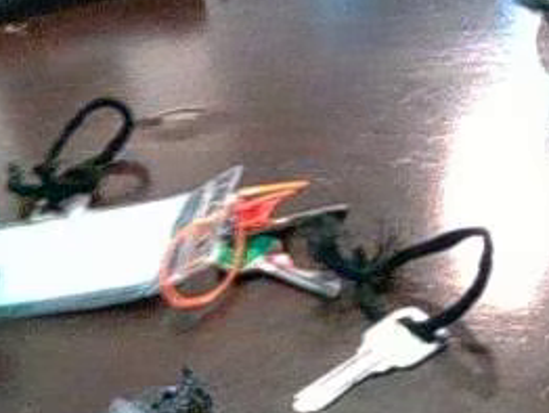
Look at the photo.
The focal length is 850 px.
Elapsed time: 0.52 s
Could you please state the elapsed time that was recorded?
The recorded elapsed time is 0.52 s.

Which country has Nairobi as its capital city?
Nairobi is the capital city of Kenya.

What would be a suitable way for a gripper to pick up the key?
Grasp it gently by the cord loop.

In three-dimensional space, how far apart are the spot at pixel x=66, y=235 and the point near x=378, y=353?
14 cm

Compute the depth of the point near x=378, y=353 in camera coordinates.
25 cm

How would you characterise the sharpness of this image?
The image is rather blurry and lacks fine detail.

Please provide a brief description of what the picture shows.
The picture shows a dark, glossy surface holding a silver key with a black cord loop, a white rectangular object with an orange loop near its end, another black cord loop, and several small colourful items.

